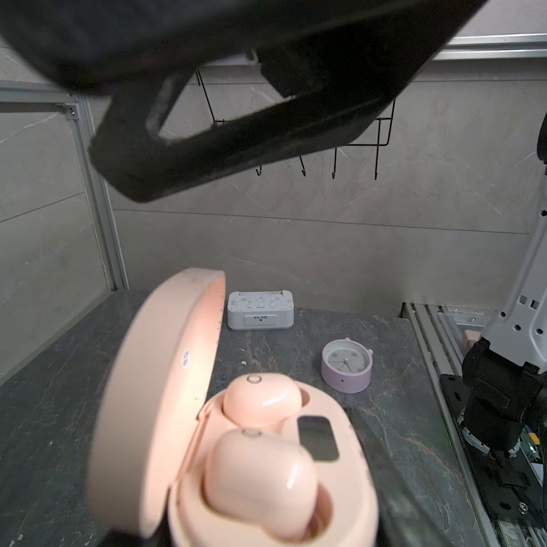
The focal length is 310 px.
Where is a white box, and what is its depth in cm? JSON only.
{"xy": [259, 310], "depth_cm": 62.5}
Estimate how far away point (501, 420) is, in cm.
37.9
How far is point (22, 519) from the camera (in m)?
0.340
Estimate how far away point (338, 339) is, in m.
0.558
